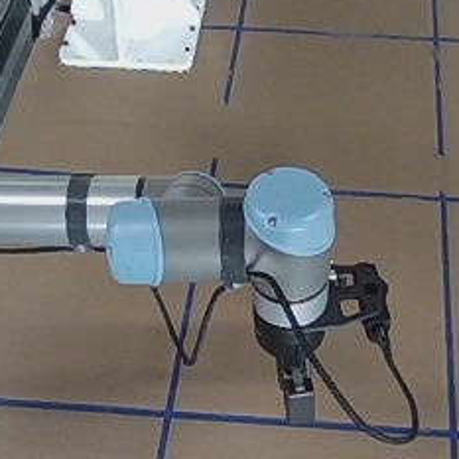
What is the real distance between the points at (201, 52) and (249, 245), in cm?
91.3
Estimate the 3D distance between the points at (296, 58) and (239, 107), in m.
0.170
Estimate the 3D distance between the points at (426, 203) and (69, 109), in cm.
67.9
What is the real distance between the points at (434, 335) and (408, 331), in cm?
3.8
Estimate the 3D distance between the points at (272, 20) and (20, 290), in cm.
73.6
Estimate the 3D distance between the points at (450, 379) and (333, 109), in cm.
55.2
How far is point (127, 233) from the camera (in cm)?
60.8
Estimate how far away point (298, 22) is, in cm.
149.6
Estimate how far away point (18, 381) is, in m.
1.055
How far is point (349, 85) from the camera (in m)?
1.393
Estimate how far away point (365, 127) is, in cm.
133.6
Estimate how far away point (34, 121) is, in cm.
133.8
